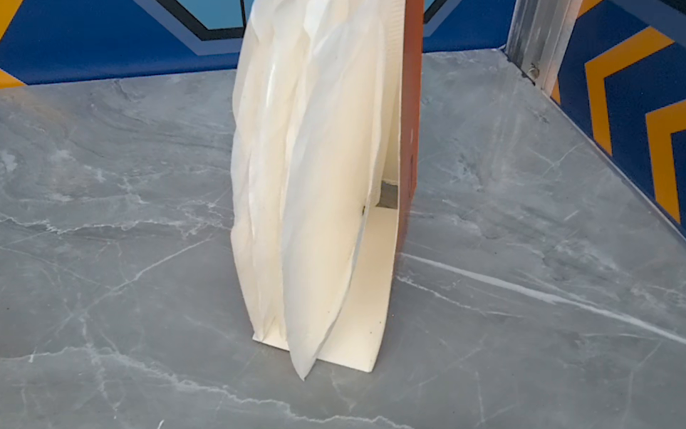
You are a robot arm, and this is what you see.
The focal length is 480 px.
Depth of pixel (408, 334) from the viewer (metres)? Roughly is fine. 0.22m
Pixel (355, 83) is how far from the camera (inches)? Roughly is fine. 7in
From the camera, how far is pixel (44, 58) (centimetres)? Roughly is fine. 41cm
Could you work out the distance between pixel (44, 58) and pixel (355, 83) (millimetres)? 358mm
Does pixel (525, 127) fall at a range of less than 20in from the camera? Yes
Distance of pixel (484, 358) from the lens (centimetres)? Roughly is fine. 21cm
